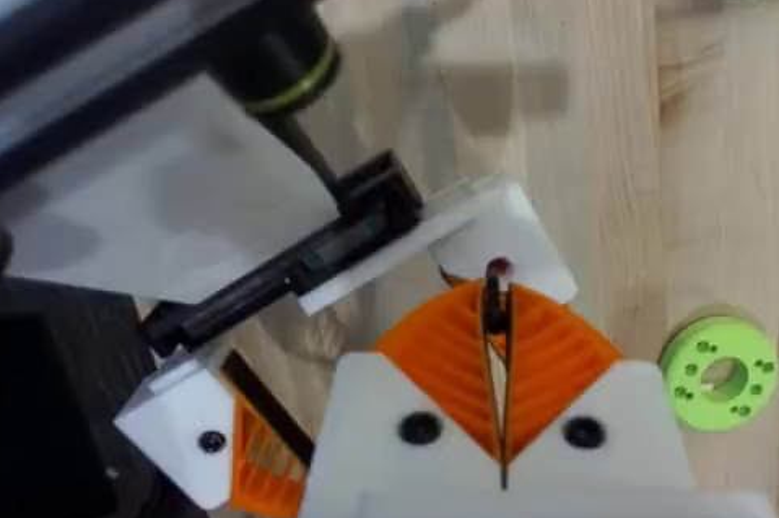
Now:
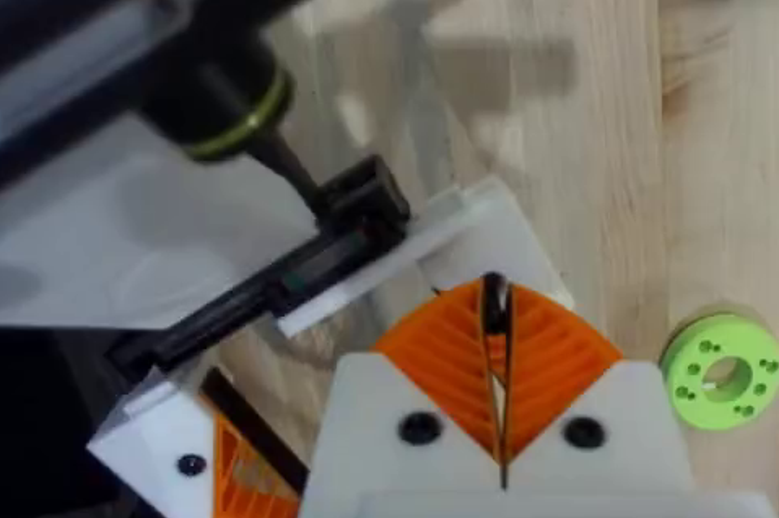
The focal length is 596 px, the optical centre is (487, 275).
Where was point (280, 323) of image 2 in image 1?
[302, 303]
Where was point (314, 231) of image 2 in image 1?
[335, 214]
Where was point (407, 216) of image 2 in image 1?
[419, 204]
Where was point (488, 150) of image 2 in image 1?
[492, 153]
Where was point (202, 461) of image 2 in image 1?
[222, 439]
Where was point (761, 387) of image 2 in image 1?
[757, 387]
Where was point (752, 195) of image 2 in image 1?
[746, 199]
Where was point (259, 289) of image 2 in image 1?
[284, 267]
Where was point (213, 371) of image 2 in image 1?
[233, 353]
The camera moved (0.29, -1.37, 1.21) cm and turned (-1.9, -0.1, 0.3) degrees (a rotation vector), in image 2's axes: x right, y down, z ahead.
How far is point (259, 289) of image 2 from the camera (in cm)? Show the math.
Match in image 1: (284, 267)
Lens distortion: small
Without the rotation = (284, 267) rotated by (1.9, 0.1, -0.3) degrees = (285, 248)
Shift in y = 248 − 289 = -41 px
Pixels from centre = 248 − 275 = -27 px
Depth = (focal length × move down − pixels from centre × move ahead) / shift = (596 × (-1.37) − (-27) × 1.21) / (-41) = (-816.52 − (-32.67)) / (-41) = -783.85 / (-41) = 19.1 cm
